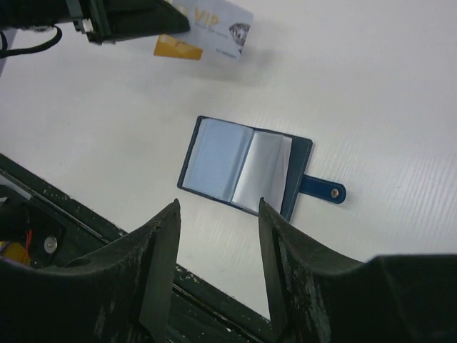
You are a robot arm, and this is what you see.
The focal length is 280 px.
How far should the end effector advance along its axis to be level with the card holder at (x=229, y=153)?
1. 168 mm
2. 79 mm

1

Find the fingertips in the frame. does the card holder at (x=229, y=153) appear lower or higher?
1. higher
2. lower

1

